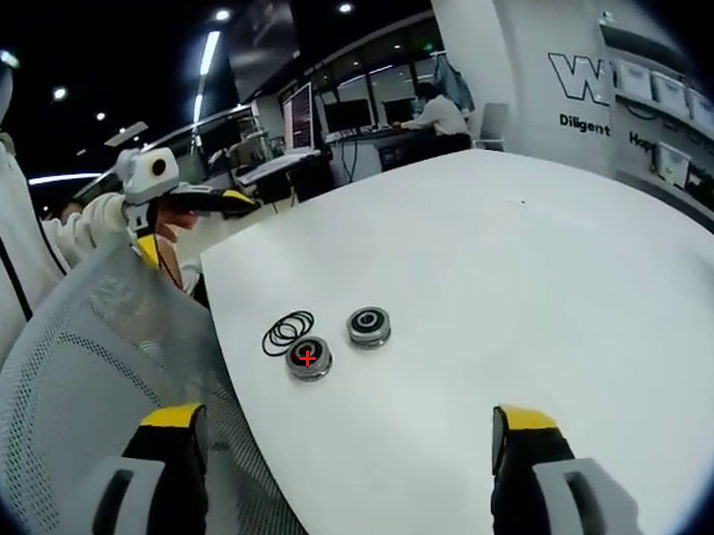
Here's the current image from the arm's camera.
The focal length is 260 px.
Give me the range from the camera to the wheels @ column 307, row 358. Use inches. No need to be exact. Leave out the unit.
9
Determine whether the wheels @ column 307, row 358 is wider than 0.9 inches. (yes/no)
Yes.
